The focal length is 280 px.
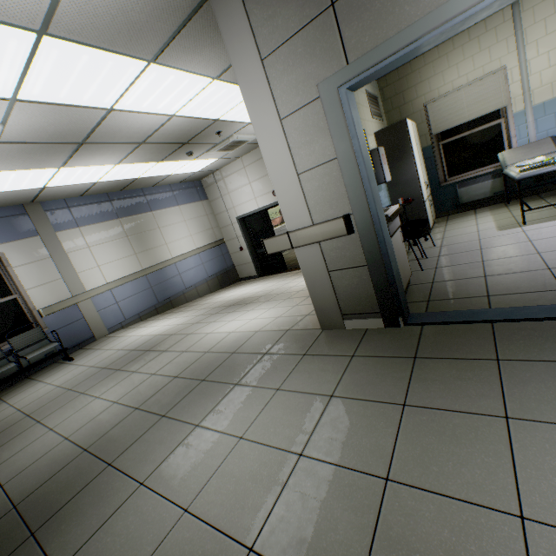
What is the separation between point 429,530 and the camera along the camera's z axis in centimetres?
111

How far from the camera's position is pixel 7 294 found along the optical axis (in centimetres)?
561

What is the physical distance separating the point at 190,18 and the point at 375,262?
2.85 m

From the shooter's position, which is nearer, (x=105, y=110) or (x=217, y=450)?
(x=217, y=450)

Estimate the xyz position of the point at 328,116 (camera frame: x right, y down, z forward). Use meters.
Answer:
(0.41, -1.30, 2.24)

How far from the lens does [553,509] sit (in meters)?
1.04

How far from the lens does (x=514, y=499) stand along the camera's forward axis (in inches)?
43.8

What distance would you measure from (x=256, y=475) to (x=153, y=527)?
61 cm

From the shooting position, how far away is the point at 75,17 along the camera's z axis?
2.18 meters

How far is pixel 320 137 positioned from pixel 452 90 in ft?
16.6

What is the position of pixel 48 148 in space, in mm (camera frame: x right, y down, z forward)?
(-3282, -1855, 3971)

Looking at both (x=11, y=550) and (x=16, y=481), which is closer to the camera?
(x=11, y=550)

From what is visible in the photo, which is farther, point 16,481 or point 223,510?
point 16,481

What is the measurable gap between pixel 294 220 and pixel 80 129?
3.35 m

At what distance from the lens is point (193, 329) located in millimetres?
4820

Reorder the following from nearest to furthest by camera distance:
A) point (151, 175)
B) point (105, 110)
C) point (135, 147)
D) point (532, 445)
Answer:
1. point (532, 445)
2. point (105, 110)
3. point (135, 147)
4. point (151, 175)

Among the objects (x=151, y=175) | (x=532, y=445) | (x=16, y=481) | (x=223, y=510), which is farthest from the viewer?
(x=151, y=175)

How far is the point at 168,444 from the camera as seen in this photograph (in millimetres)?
2150

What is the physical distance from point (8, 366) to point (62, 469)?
3.83 metres

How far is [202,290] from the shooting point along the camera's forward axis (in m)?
9.19

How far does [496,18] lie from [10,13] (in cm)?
699

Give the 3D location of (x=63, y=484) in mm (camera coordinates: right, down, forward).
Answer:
(-1637, 1577, 2125)

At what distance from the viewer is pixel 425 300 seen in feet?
9.62
